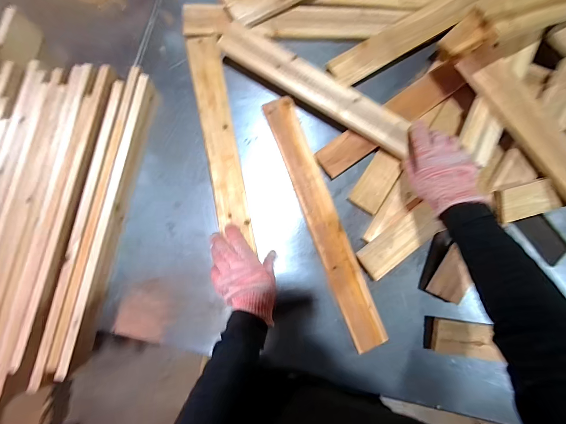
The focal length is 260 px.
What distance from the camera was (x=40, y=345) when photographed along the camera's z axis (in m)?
0.401

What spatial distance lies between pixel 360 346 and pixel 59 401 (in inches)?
52.77

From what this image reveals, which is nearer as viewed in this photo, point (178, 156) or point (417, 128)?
point (417, 128)

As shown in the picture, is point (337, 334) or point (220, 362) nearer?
point (220, 362)

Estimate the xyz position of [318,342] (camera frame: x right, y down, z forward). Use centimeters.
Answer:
(6.3, 23.3, 47.0)

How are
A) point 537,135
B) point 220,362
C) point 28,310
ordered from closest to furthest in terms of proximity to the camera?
1. point 220,362
2. point 28,310
3. point 537,135

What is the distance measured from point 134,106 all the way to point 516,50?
0.673 metres

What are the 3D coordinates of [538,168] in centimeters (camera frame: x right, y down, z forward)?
(45.2, -7.7, 46.6)

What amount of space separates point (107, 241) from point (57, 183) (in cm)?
12.3

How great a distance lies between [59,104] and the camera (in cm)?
44.2

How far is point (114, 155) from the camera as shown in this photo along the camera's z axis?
1.433ft

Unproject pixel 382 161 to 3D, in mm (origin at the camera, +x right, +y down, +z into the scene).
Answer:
(192, -98, 509)

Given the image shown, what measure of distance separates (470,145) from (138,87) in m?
0.587

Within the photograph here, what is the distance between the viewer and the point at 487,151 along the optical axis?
0.468 meters

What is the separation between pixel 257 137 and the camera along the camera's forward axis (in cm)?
51.9

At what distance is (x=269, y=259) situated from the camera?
18.73 inches

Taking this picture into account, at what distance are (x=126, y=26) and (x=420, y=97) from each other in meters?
0.585

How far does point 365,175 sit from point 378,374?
368 mm

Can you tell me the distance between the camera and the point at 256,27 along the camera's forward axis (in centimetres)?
50.2

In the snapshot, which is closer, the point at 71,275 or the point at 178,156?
the point at 71,275

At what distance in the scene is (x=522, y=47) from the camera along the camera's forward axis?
0.465 meters

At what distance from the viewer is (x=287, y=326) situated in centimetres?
46.9

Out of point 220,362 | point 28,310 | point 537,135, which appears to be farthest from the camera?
point 537,135
